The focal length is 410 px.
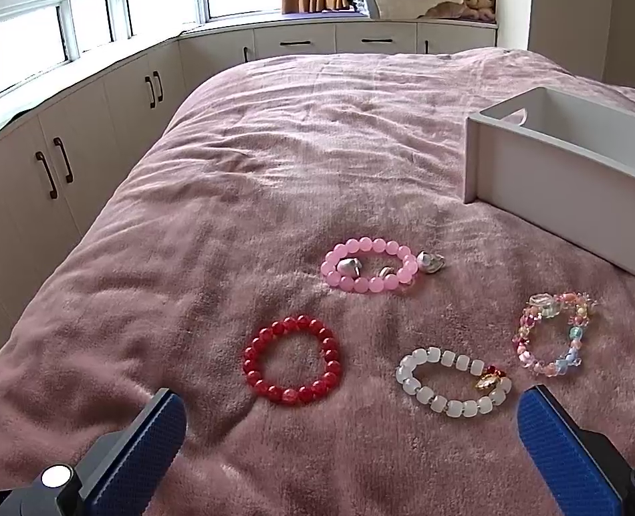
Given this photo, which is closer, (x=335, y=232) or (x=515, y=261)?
(x=515, y=261)

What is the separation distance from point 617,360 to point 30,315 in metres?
0.49

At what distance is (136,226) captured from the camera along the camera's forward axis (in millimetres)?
397

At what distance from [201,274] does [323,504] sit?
0.676 feet

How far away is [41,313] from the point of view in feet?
1.00

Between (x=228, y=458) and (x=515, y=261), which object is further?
(x=515, y=261)

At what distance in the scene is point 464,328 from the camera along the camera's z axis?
0.28 meters

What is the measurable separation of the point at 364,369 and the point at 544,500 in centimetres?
14.1

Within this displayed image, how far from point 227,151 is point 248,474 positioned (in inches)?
15.86

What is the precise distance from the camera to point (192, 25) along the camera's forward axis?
6.353 feet

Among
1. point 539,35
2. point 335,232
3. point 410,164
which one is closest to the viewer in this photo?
point 335,232

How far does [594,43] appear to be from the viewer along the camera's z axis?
1.22 m

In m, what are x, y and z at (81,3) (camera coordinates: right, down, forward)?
(-1.336, -1.420, 1.684)

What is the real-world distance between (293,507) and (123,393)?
13.0 cm

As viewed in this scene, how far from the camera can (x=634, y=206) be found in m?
0.26

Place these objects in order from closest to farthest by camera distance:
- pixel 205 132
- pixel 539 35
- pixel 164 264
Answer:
pixel 164 264 → pixel 205 132 → pixel 539 35

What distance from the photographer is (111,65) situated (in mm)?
1101

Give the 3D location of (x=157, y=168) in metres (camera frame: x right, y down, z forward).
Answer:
(-0.213, -0.120, 0.507)

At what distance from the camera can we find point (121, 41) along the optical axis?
2.00 m

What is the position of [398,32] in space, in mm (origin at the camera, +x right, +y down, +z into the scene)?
(337, -990, 1577)

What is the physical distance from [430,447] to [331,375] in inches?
3.12

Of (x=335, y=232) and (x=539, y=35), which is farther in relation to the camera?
(x=539, y=35)

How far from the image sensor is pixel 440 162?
469mm
